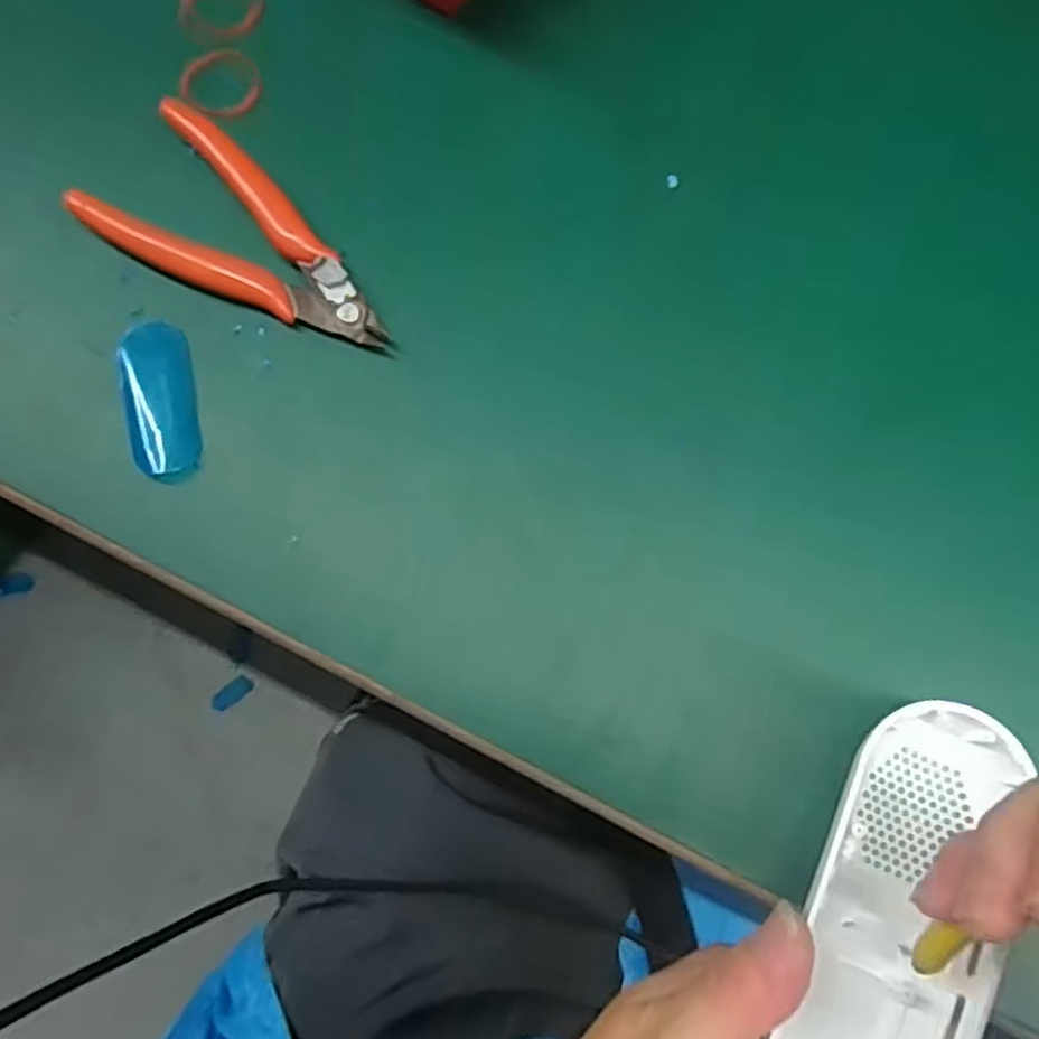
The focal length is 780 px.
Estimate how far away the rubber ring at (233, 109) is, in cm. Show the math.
Opposite edges: (177, 86), (261, 86)
Actual size ≈ 3.1 cm
Size in the image = 261 - 177 = 84 px
Depth = focal length × actual size / size in the image = 780 × 3.1 / 84 = 28.8 cm
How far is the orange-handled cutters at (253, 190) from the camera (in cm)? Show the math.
Opposite edges: (158, 109), (391, 344)
Actual size ≈ 11.7 cm
Size in the image = √((391 - 158)² + (344 - 109)²) = 331 px
Depth = focal length × actual size / size in the image = 780 × 11.7 / 331 = 27.6 cm
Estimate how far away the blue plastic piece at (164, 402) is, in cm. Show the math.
Opposite edges: (148, 322), (173, 481)
Actual size ≈ 5.6 cm
Size in the image = √((173 - 148)² + (481 - 322)²) = 161 px
Depth = focal length × actual size / size in the image = 780 × 5.6 / 161 = 27.1 cm
